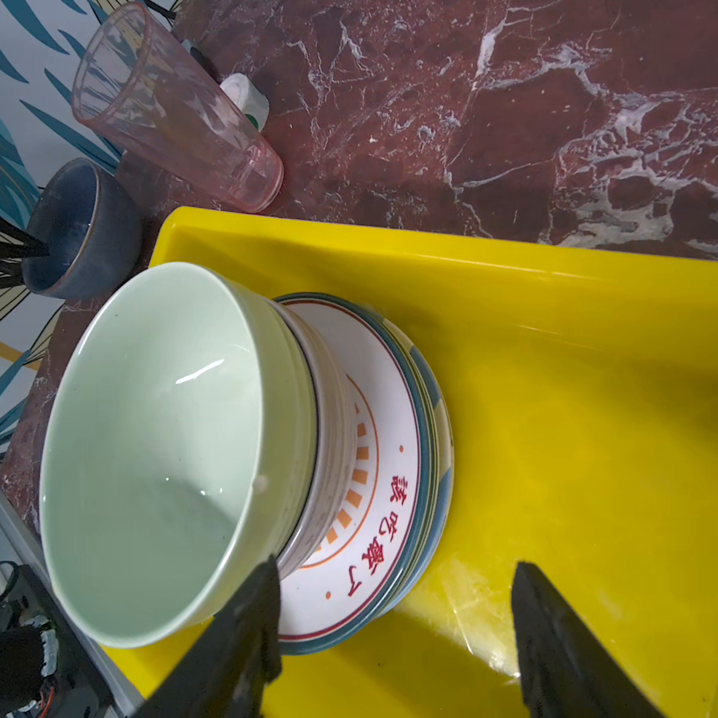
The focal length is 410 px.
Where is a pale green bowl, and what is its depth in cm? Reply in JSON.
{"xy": [180, 429], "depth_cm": 23.6}
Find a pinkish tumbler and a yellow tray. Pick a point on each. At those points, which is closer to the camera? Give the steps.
Pinkish tumbler: at (148, 100), depth ≈ 26.4 cm
Yellow tray: at (715, 427), depth ≈ 19.5 cm
Compare the depths: 19.5 < 26.4
Closer: yellow tray
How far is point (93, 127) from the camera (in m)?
0.27
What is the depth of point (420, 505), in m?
0.21
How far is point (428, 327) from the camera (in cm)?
27.3
